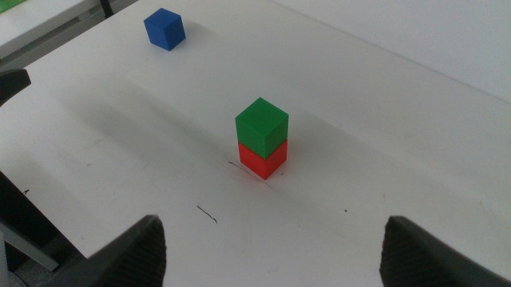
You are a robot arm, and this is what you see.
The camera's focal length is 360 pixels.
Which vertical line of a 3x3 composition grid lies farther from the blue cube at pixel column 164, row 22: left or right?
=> right
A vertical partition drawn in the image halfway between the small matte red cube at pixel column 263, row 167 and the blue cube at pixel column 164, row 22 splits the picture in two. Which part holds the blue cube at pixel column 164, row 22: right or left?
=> left
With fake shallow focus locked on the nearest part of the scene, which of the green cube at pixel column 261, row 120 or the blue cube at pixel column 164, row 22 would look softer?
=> the blue cube
